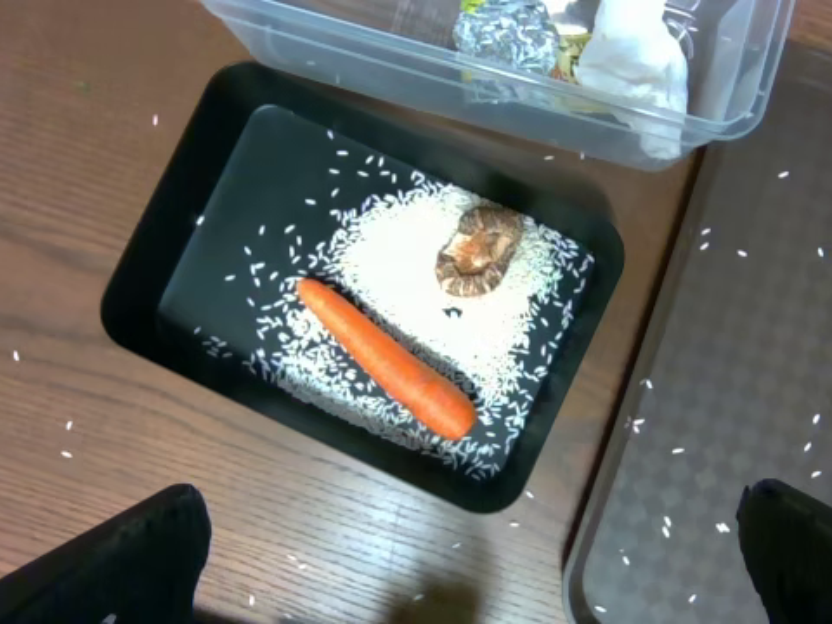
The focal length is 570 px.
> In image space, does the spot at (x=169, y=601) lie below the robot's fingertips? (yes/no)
yes
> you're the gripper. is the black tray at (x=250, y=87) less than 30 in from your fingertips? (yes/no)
yes
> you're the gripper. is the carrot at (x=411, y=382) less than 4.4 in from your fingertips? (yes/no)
no
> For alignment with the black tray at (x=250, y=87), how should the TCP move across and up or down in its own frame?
left by 5.8 in / up by 1.7 in
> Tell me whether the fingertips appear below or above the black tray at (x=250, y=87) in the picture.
below
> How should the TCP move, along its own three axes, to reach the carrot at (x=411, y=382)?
left by 1.5 in / down by 4.5 in / forward by 8.4 in
